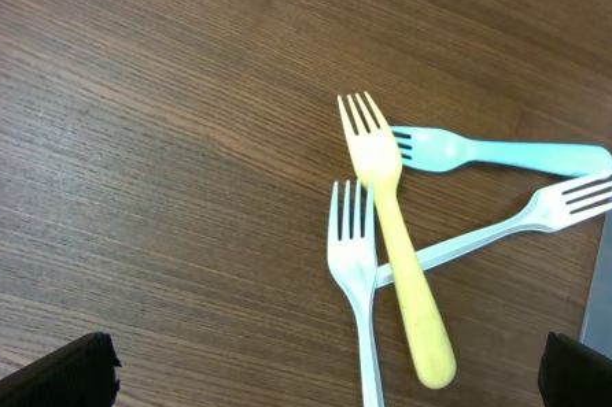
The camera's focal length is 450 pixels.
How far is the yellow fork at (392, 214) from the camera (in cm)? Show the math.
Real size ≈ 15.9 cm
Opposite edges: (356, 94), (445, 385)
Apparent size = sqrt((445 - 356)^2 + (385 - 94)^2) = 304 px
Distance from the camera = focal length * real size / apparent size = 450 * 15.9 / 304 = 23.5 cm
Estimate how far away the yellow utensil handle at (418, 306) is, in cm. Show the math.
Real size ≈ 10.4 cm
Opposite edges: (386, 192), (441, 387)
Apparent size = sqrt((441 - 386)^2 + (387 - 192)^2) = 203 px
Distance from the camera = focal length * real size / apparent size = 450 * 10.4 / 203 = 23.1 cm
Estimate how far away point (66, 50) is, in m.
0.23
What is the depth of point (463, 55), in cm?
27.6
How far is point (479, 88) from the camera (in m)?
0.27
